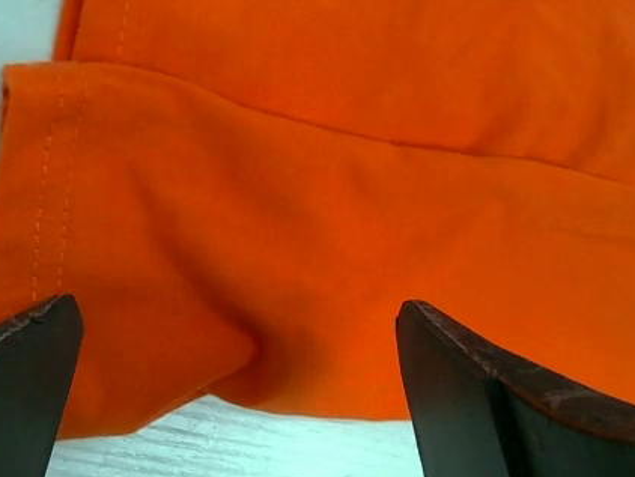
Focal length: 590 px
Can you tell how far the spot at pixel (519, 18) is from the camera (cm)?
22.6 centimeters
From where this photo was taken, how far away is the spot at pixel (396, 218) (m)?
0.205 meters
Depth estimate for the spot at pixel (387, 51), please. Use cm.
19.9 centimeters
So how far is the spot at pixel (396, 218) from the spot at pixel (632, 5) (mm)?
145 millimeters
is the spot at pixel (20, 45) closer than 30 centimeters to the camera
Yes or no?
Yes
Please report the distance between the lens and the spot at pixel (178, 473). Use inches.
6.8 inches
